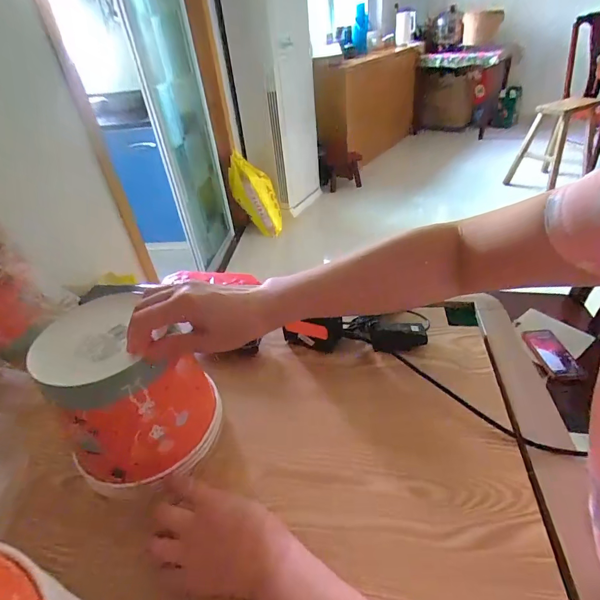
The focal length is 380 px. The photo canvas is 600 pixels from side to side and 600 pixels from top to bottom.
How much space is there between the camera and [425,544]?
1.092 ft

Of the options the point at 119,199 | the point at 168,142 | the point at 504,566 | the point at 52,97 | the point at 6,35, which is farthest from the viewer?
the point at 168,142

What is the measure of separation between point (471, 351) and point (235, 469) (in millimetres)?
337

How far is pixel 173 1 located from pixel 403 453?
8.924 ft

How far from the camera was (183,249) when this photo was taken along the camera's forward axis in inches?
93.23

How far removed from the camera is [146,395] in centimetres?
34.1

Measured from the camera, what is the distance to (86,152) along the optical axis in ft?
3.855

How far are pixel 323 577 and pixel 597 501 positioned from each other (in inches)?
8.75

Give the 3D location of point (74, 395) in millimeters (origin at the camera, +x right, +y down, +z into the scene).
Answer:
(-189, 80, 318)

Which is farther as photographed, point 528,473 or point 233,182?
point 233,182

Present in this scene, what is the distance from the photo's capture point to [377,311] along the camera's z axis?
394 millimetres

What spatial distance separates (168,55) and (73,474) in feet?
6.679

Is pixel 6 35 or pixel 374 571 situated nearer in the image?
pixel 374 571

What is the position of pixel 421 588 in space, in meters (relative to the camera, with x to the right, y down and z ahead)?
(0.099, 0.235, 0.308)

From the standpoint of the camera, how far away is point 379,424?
42.9cm

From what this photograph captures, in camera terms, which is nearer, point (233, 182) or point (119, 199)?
point (119, 199)

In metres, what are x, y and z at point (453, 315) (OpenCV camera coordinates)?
(0.224, 0.022, 0.553)

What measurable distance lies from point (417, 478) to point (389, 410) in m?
0.081

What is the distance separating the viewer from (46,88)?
1010 mm

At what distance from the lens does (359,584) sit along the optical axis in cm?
31.5

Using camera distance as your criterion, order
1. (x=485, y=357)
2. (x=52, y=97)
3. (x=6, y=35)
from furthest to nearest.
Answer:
(x=52, y=97), (x=6, y=35), (x=485, y=357)

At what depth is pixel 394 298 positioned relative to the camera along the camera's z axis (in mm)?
385

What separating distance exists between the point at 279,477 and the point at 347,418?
103mm
